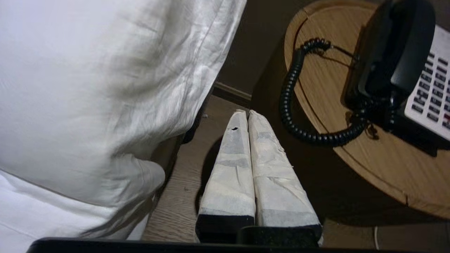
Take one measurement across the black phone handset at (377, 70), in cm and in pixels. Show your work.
True span ≈ 21.4 cm
Opposite edges: (281, 119), (431, 44)
Apparent span = √((431 - 281)² + (119 - 44)²) = 168 px
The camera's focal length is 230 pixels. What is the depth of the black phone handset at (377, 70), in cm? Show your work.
Distance = focal length · true span / apparent span = 230 · 21.4 / 168 = 29.3 cm
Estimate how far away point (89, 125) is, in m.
0.18
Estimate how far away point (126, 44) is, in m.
0.19
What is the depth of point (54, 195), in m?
0.19
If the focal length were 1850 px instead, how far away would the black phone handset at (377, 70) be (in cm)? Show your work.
Distance = focal length · true span / apparent span = 1850 · 21.4 / 168 = 235.7 cm
